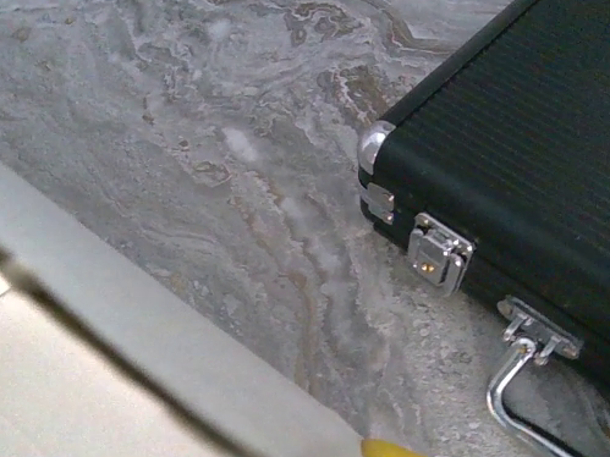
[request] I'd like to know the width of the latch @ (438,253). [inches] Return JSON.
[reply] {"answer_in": 1.1}
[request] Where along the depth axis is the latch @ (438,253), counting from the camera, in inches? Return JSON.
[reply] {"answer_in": 7.5}
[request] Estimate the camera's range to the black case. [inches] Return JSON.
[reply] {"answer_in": 7.3}
